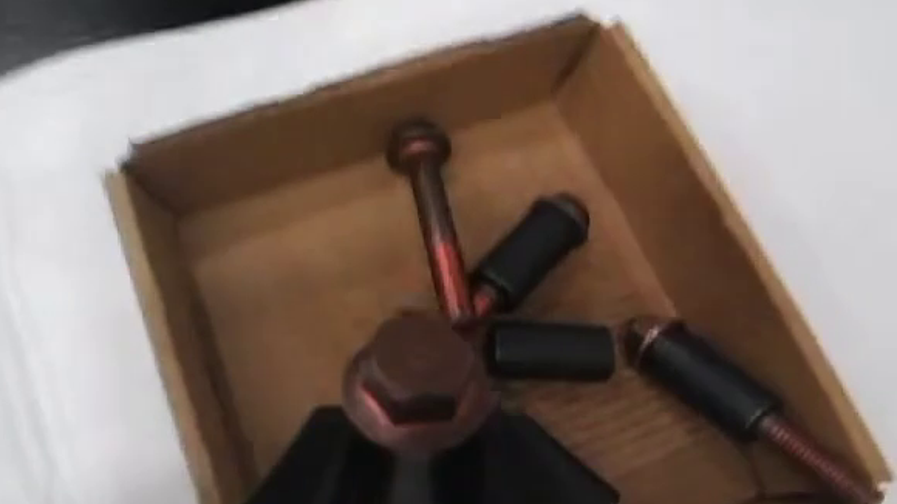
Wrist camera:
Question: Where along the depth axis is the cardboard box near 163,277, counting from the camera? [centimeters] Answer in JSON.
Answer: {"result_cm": 21.0}

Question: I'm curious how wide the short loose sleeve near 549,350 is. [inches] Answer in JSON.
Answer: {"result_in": 0.7}

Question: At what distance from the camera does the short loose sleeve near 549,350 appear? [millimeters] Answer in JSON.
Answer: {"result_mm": 221}

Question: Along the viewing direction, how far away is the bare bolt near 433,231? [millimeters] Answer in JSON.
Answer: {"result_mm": 227}

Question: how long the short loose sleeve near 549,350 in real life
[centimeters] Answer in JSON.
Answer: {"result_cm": 3.7}

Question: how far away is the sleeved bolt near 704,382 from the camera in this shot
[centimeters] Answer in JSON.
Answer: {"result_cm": 21.0}

